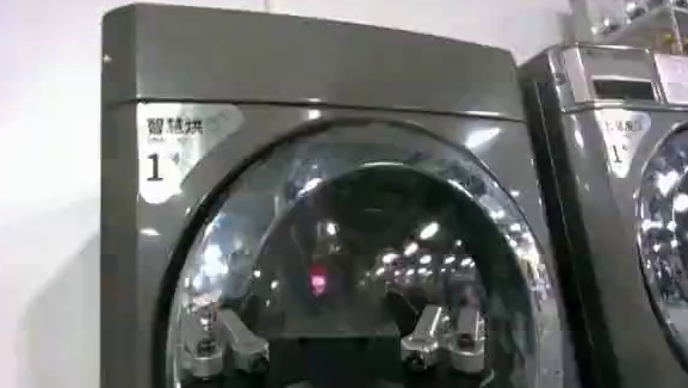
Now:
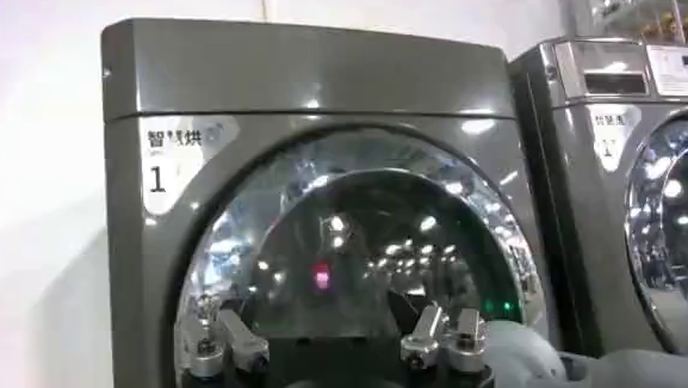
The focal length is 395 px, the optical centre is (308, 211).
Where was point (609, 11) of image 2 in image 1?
[609, 30]
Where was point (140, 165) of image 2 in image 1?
[137, 152]
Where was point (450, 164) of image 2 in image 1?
[459, 163]
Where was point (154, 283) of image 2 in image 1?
[147, 277]
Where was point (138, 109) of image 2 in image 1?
[138, 95]
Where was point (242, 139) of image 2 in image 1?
[245, 129]
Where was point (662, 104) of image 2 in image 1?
[672, 112]
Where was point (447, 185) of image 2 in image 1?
[456, 184]
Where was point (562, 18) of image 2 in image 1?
[562, 36]
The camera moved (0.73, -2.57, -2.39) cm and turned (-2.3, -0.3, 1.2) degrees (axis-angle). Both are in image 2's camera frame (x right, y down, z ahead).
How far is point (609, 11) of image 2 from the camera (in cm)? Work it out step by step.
Same point in image 1: (609, 30)
Lens distortion: small
With the camera's turn undone = (609, 30) rotated by (2.3, 0.3, -1.2) degrees = (614, 3)
Disparity in y = 3 - 11 = -8 px, too small to triangulate
Estimated depth ≈ 193.7 cm
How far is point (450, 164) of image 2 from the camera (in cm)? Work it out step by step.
Same point in image 1: (459, 163)
Lens distortion: small
With the camera's turn undone = (459, 163) rotated by (2.3, 0.3, -1.2) degrees = (461, 144)
Disparity in y = 144 - 164 = -20 px
Pixels from centre = 144 - 211 = -67 px
Depth = (focal length * move down - pixels from centre * move ahead) / disparity = (395 * (-2.57) - (-67) * (-2.39)) / (-20) = (-1015.15 - 160.13) / (-20) = -1175.28 / (-20) = 58.8 cm
